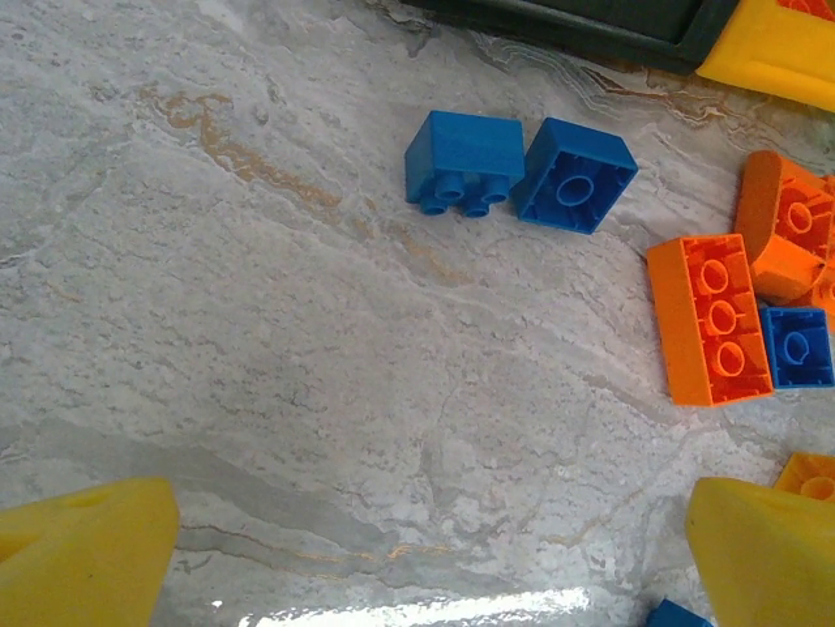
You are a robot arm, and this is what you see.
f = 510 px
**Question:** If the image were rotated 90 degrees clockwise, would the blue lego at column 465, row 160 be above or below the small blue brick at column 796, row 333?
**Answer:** above

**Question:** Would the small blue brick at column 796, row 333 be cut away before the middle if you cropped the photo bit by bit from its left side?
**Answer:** no

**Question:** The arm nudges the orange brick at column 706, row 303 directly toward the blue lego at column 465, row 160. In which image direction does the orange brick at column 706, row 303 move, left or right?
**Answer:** left

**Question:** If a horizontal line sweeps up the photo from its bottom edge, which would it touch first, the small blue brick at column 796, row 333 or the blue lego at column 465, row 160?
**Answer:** the small blue brick

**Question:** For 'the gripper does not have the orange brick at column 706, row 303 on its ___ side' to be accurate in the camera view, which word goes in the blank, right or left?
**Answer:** left

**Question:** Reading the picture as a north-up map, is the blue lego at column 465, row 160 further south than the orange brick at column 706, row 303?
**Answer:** no

